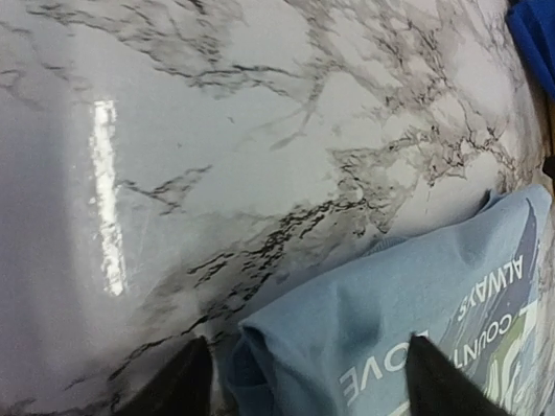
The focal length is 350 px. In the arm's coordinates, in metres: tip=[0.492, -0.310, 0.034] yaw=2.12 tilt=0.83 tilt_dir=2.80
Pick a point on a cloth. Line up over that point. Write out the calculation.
Cloth: pixel (321, 352)
Where the gripper would land: (309, 357)
Offset right in the image ≈ -0.001 m
Offset up in the image ≈ 0.004 m
Image right, in the arm's axes = (cos(yaw), sin(yaw)) = (cos(2.12), sin(2.12)) = (-0.522, 0.853)
Image up, in the arm's axes = (-sin(yaw), cos(yaw)) = (-0.853, -0.522)
Move = offset right × image right + offset up × image up = -0.001 × (-0.522, 0.853) + 0.004 × (-0.853, -0.522) = (-0.003, -0.003) m
Goal = tip + move = (0.492, -0.310) + (-0.003, -0.003) = (0.489, -0.313) m
Distance to move = √((-0.003)² + (-0.003)²) = 0.004 m
Lined up before the move (within 0.02 m)? 0.004 < 0.02, so yes
